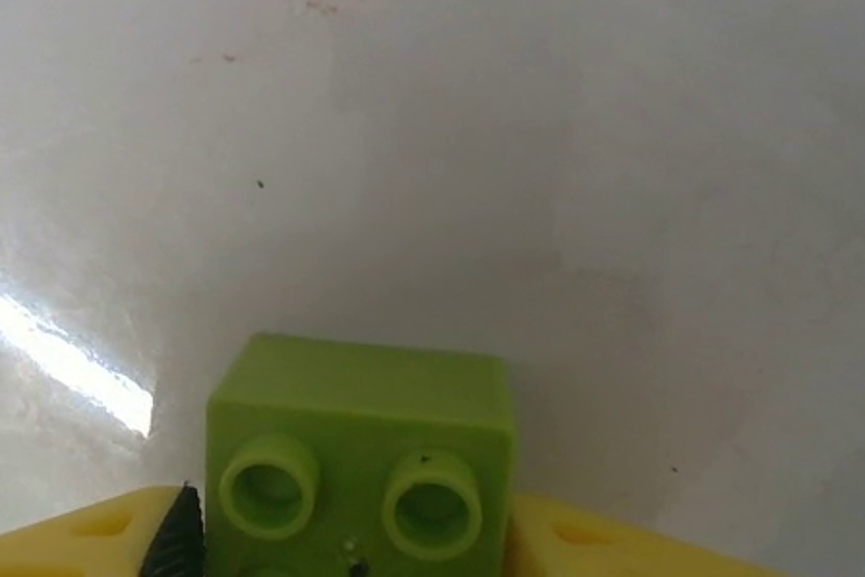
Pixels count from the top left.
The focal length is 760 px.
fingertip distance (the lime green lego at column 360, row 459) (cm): 1.9
